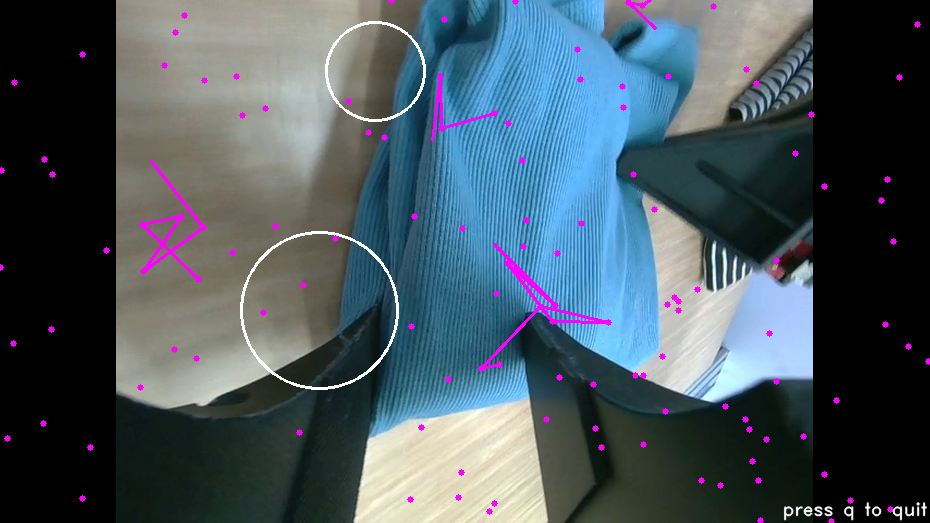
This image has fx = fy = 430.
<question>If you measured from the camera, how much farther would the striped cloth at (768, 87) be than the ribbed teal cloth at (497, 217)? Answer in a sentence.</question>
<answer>Depth-wise, the striped cloth at (768, 87) exceeds the ribbed teal cloth at (497, 217) by 18 centimetres.</answer>
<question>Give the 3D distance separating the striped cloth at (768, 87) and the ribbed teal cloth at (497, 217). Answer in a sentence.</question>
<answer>The actual distance between the striped cloth at (768, 87) and the ribbed teal cloth at (497, 217) is close to 30 centimetres.</answer>
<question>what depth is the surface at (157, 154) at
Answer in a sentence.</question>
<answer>The scene depth at the surface at (157, 154) is 10 centimetres.</answer>
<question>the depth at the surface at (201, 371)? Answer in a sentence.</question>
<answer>The depth of the surface at (201, 371) is 13 centimetres.</answer>
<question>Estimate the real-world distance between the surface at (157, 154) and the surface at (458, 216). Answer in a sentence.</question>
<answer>The distance separating the surface at (157, 154) and the surface at (458, 216) is roughly 8 centimetres.</answer>
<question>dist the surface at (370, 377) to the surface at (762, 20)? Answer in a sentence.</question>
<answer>The estimated distance from the surface at (762, 20) to the surface at (370, 377) is 35 centimetres.</answer>
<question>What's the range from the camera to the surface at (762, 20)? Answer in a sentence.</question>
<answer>The surface at (762, 20) is at a depth of 29 centimetres.</answer>
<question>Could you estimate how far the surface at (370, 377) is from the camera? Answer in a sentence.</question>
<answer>In this image, the depth of the surface at (370, 377) is roughly 12 centimetres.</answer>
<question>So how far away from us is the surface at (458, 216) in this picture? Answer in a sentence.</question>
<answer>From the viewpoint of this photo, the surface at (458, 216) is 13 centimetres away.</answer>
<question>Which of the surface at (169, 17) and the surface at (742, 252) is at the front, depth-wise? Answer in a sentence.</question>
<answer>Of the surface at (169, 17) and the surface at (742, 252), nearest the camera position is the surface at (169, 17).</answer>
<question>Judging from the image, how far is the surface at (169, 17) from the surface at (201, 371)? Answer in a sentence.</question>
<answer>The 3D distance between the surface at (169, 17) and the surface at (201, 371) comes to 10 centimetres.</answer>
